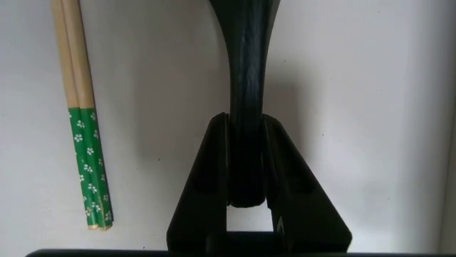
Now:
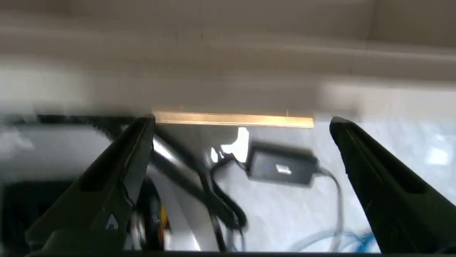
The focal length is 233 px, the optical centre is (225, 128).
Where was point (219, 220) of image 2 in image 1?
out of view
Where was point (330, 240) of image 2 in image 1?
out of view
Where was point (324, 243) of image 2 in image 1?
out of view
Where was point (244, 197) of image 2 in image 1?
out of view
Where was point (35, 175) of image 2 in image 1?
out of view
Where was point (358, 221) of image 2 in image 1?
out of view
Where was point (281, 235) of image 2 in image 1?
out of view
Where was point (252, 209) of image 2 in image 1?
out of view
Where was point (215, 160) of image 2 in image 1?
out of view
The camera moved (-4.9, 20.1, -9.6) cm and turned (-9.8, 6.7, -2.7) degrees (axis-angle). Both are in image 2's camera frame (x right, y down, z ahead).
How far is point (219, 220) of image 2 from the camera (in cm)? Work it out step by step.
Match in image 1: out of view, so can't triangulate
Depth by eye ~ 47.9 cm
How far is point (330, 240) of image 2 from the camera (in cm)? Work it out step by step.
Match in image 1: out of view, so can't triangulate
Depth by eye ~ 77.0 cm
